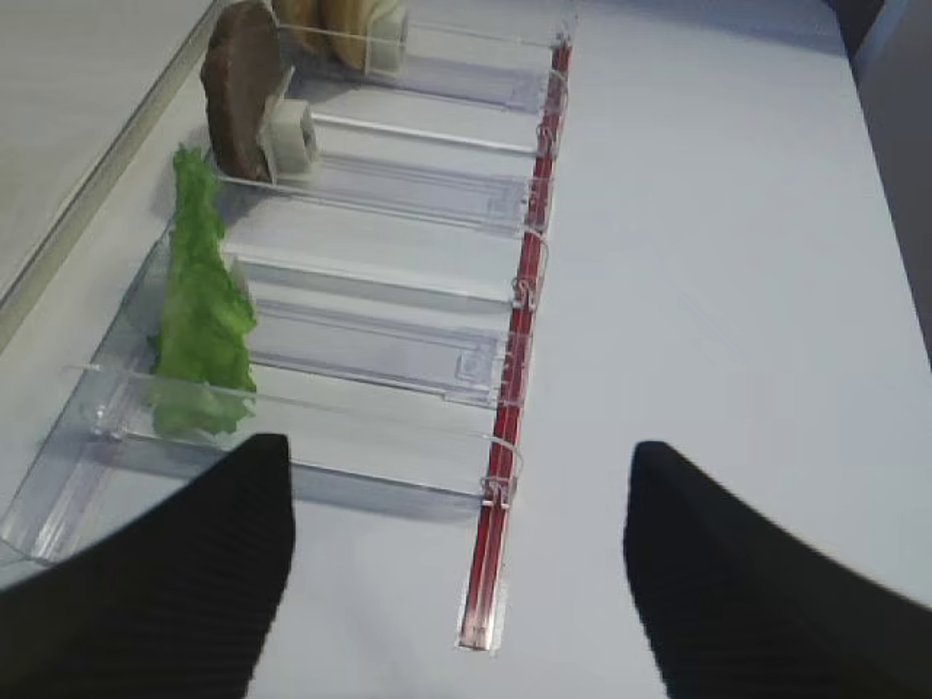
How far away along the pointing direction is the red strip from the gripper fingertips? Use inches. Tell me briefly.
4 inches in the pointing direction.
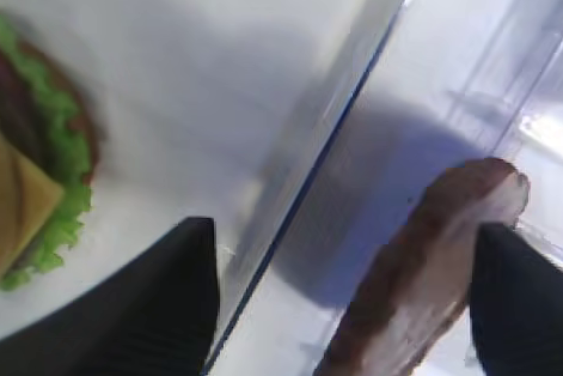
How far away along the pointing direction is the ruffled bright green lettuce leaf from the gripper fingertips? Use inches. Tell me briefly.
4 inches in the pointing direction.
